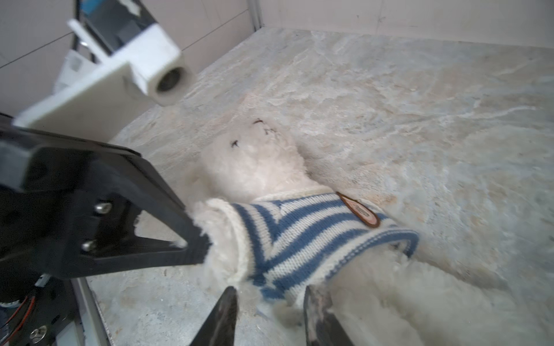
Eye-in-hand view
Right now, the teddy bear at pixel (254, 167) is 10.9 centimetres from the gripper tips.
